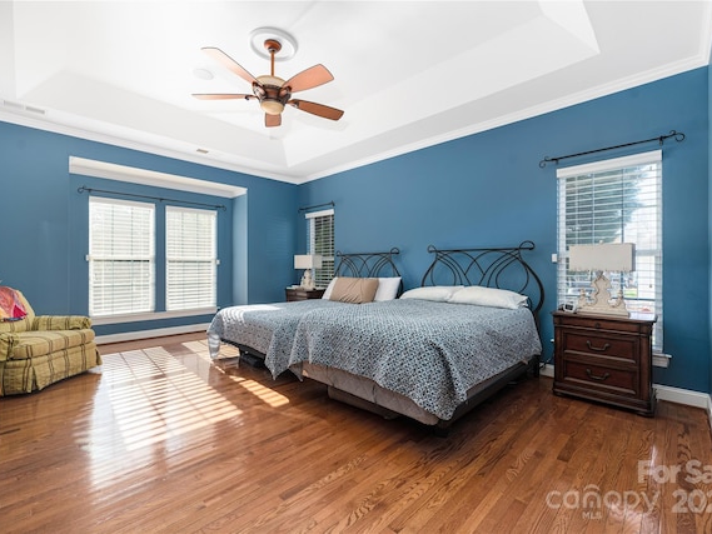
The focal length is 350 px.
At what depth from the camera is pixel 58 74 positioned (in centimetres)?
345

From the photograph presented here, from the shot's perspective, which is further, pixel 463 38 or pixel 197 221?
pixel 197 221

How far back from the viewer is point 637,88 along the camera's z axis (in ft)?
9.74

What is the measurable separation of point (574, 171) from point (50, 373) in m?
5.14

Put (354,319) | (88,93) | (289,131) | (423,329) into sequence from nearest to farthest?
(423,329)
(354,319)
(88,93)
(289,131)

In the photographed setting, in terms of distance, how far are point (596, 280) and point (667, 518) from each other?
1804mm

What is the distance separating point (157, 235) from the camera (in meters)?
5.55

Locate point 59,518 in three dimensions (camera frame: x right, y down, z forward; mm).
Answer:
(-1290, 1097, 1576)

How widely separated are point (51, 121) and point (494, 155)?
4976 mm

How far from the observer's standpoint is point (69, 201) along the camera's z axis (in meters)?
4.56

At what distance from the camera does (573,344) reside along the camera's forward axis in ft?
9.21

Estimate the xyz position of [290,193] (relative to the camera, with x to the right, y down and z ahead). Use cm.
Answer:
(-119, -136, 653)

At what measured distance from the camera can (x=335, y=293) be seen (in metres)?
4.63

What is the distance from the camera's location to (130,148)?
15.5 ft

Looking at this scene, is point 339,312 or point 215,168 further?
point 215,168

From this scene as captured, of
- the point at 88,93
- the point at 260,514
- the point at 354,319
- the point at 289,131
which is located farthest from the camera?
the point at 289,131

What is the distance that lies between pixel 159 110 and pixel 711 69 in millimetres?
5121

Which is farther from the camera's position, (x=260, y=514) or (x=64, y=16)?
(x=64, y=16)

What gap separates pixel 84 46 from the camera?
3059 millimetres

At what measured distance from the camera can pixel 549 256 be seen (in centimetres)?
341

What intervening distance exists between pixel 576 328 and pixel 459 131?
256 centimetres

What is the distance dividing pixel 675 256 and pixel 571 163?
118 centimetres

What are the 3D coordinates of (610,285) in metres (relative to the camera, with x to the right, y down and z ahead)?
(2.12, 0.16, 2.86)
